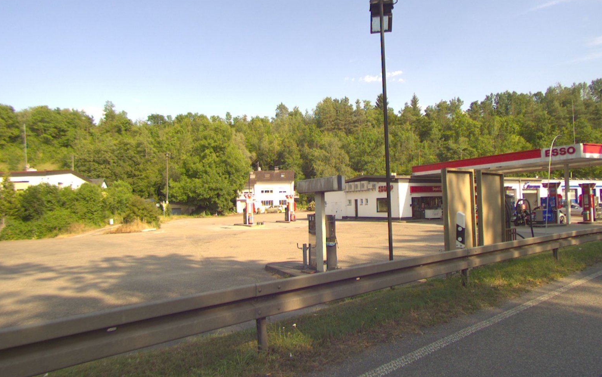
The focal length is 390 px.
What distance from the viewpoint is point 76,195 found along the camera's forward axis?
4238 cm

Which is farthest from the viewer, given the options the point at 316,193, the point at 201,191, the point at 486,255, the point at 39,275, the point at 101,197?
the point at 201,191

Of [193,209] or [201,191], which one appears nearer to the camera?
[201,191]

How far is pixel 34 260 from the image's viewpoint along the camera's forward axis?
47.5 feet

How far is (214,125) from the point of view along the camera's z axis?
229ft

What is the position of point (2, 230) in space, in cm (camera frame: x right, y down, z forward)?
(-2958, 400, 3769)

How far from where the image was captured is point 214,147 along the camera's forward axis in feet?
232

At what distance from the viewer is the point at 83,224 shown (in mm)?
40666

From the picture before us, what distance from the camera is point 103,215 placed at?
4649cm

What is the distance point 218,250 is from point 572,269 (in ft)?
41.3

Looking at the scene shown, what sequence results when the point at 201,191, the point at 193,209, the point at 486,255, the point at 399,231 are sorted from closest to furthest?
the point at 486,255 < the point at 399,231 < the point at 201,191 < the point at 193,209

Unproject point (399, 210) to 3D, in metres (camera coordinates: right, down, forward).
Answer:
(9.62, 2.06, 38.02)

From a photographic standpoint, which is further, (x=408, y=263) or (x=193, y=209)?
(x=193, y=209)

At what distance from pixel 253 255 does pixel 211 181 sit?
176 feet

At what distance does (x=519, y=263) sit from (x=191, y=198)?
6403cm

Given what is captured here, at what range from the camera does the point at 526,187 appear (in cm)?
4789

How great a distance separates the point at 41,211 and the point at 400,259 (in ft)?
130

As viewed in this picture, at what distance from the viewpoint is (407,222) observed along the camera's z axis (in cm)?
3448

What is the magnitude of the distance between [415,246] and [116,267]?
1156cm

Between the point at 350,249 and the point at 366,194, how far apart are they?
27364 millimetres

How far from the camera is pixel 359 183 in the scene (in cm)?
4272

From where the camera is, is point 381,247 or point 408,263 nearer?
point 408,263

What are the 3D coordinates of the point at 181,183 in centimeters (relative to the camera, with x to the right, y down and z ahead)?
(-2093, -86, 6721)
